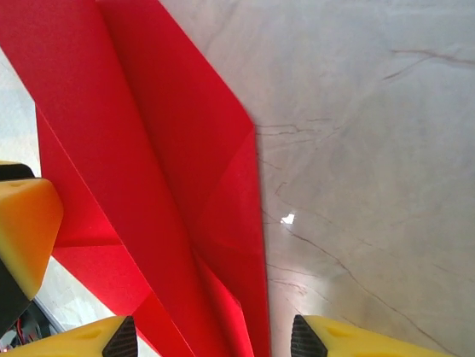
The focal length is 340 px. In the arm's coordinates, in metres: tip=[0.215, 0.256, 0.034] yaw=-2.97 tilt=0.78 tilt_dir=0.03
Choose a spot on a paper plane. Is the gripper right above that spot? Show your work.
Paper plane: at (153, 154)
Going straight down, the gripper lands at: (265, 294)
Gap right in the picture ≈ -0.048 m
Gap up in the picture ≈ 0.041 m
Picture right, in the arm's axes = (cos(yaw), sin(yaw)) = (cos(-2.97), sin(-2.97)) = (-0.985, -0.171)
Picture up, in the arm's axes = (-sin(yaw), cos(yaw)) = (0.171, -0.985)
Move = gap right · picture right + gap up · picture up = -0.048 · (-0.985, -0.171) + 0.041 · (0.171, -0.985) = (0.054, -0.032) m
Goal = tip + move = (0.215, 0.256) + (0.054, -0.032) = (0.269, 0.224) m
Distance to move = √(0.054² + (-0.032)²) = 0.063 m
Lined up (within 0.02 m)? 0.063 ≥ 0.02, so no
